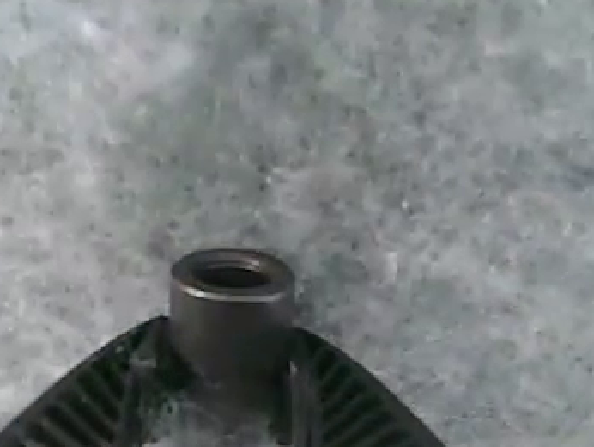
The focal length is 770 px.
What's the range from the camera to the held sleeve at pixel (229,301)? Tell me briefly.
Depth: 0.107 m.
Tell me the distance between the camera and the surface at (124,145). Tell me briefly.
Depth: 0.120 m.
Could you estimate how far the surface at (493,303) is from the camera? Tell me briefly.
The camera is 0.128 m from the surface at (493,303).
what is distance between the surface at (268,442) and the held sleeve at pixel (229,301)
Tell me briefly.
I get 0.027 m.
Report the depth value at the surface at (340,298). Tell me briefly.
Close to 0.127 m.
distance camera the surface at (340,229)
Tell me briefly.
Roughly 0.124 m.
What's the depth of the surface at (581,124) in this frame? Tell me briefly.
The surface at (581,124) sits about 0.121 m away.
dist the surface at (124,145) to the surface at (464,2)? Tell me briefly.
roughly 0.056 m
